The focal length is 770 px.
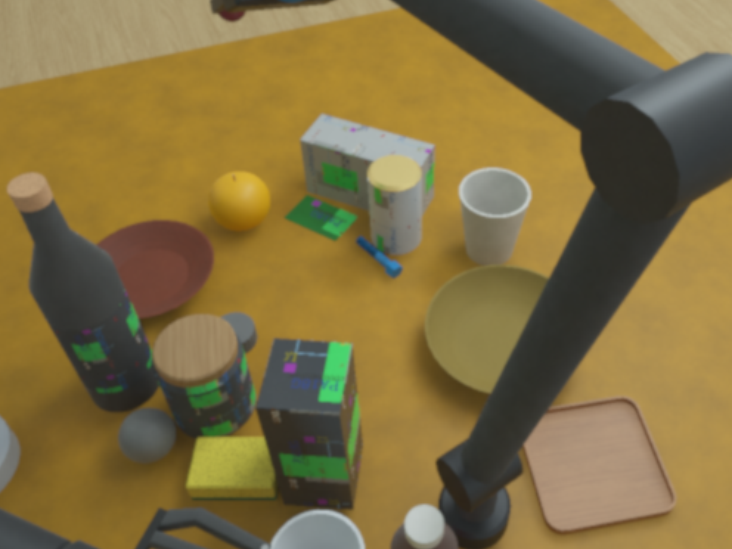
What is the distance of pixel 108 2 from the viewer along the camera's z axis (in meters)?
2.648

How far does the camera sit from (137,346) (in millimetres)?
830

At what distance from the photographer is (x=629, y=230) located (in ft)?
1.089

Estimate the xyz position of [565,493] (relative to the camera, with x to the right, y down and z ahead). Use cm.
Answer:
(20.4, 22.3, 77.6)

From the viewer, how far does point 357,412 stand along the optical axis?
765mm

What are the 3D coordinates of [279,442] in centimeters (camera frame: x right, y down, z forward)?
(-7.4, 14.6, 69.4)

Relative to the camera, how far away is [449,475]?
68.0 centimetres

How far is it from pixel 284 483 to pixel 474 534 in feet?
0.613

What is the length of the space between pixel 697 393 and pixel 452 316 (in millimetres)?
293

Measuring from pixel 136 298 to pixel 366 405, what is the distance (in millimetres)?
323

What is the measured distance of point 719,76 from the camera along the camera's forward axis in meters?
0.288

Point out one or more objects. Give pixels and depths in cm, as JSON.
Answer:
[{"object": "box", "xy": [312, 422], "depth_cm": 66.2}, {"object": "bolt", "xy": [380, 257], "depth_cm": 98.5}]

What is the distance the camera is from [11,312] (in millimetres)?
979

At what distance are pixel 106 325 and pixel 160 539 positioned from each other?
0.326 meters

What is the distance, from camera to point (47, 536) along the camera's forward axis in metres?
0.483
